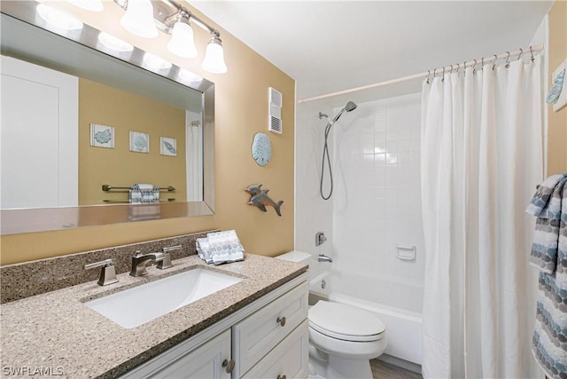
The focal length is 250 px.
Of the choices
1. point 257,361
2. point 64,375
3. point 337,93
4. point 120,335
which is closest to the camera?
point 64,375

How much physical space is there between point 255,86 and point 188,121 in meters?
0.62

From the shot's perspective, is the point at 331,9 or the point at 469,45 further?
the point at 469,45

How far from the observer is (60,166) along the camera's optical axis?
0.86m

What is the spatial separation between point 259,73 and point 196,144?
761 mm

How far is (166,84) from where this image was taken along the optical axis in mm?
1196

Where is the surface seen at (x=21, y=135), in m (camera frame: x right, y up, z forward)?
(-0.82, 0.17, 0.77)

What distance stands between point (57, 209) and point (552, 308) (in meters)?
1.80

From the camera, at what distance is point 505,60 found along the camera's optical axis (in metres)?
1.66

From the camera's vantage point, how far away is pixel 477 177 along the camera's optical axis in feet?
5.02

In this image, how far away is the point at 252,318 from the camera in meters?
0.84

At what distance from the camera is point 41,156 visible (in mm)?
813

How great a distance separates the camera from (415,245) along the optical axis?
2.40 meters

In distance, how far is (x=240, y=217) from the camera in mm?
1572

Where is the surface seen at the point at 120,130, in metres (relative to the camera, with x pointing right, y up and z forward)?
(-0.67, 0.24, 1.02)

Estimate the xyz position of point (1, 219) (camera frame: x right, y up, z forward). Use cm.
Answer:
(-83, -9, 73)

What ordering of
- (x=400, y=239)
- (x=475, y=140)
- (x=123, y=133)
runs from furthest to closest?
1. (x=400, y=239)
2. (x=475, y=140)
3. (x=123, y=133)

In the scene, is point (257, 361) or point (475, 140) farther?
point (475, 140)

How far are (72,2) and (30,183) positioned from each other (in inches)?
25.0

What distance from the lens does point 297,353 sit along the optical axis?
3.61 feet

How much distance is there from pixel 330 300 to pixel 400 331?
0.57 metres

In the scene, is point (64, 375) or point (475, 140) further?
point (475, 140)

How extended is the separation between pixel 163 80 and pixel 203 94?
8.4 inches
